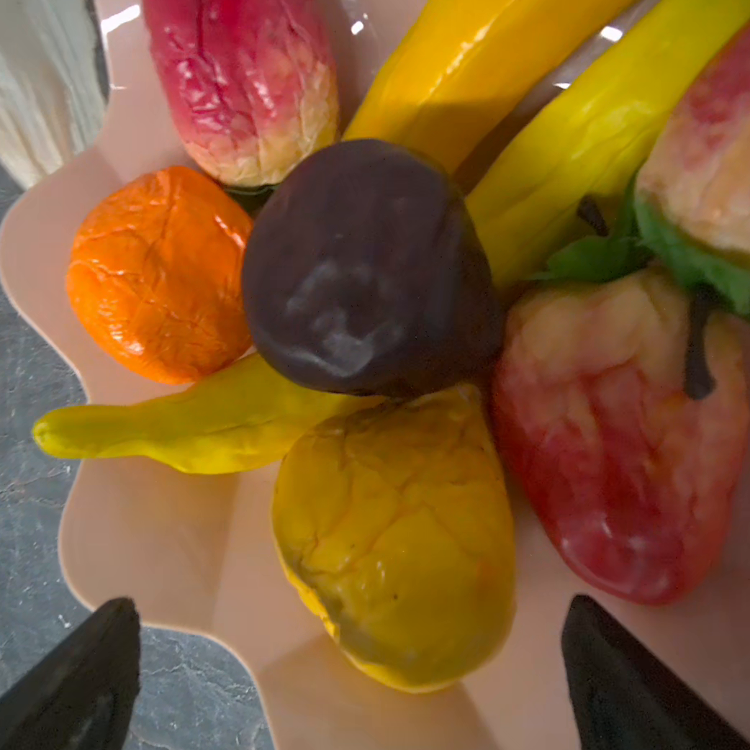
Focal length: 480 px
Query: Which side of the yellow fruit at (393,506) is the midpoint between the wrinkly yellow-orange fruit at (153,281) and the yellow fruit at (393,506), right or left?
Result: Left
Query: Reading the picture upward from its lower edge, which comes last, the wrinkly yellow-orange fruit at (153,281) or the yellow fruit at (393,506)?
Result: The wrinkly yellow-orange fruit
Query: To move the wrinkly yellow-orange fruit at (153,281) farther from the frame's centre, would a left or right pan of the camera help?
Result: Right
